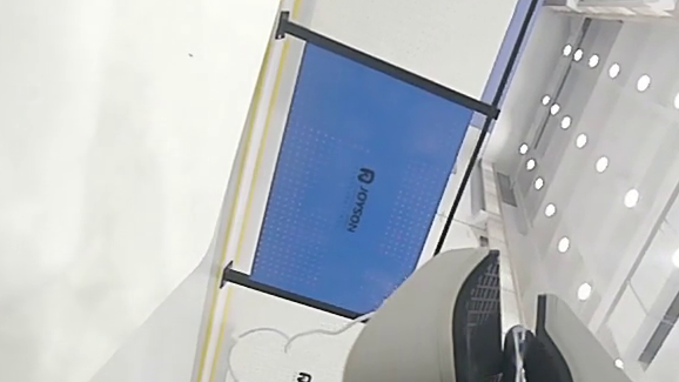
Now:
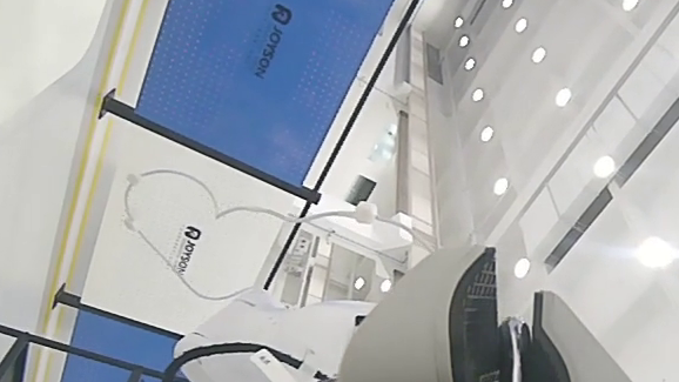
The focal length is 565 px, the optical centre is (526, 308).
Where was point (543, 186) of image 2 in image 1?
[625, 285]
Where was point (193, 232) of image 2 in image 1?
[304, 377]
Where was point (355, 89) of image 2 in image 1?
[436, 225]
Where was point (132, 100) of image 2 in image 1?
[247, 268]
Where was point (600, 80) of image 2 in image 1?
[665, 176]
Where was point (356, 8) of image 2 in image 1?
[429, 158]
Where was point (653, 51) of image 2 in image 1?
out of view
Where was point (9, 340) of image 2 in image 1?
out of view
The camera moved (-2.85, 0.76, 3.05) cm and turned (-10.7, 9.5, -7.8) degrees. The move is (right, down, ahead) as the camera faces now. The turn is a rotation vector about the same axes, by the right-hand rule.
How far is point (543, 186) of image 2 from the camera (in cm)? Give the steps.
In image 1: (625, 285)
Lens distortion: small
With the camera's turn undone = (625, 285) rotated by (10.7, -9.5, 7.8) degrees = (541, 186)
Disparity in x = 541 - 543 = -2 px, too small to triangulate
Depth ~ 1139.0 cm
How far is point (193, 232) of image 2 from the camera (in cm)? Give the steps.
In image 1: (304, 377)
Lens distortion: too large to triangulate
Depth ~ 363.4 cm
